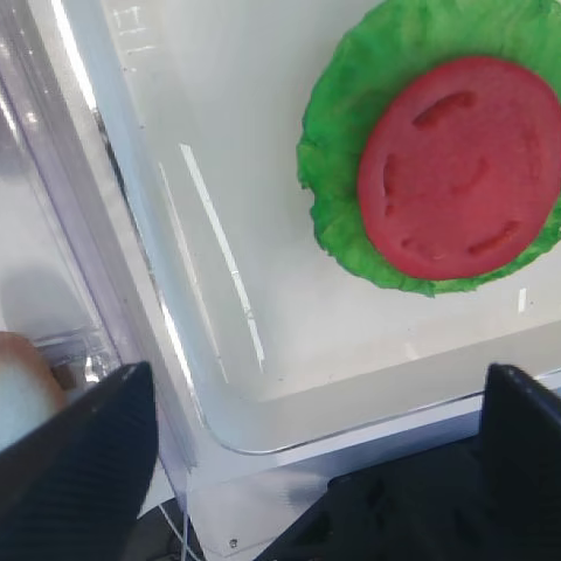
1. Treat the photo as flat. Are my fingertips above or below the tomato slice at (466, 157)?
below
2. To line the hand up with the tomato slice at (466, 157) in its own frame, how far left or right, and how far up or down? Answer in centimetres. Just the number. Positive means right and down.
(+5.4, -2.8)
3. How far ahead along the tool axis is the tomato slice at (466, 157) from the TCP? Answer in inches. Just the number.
3.9
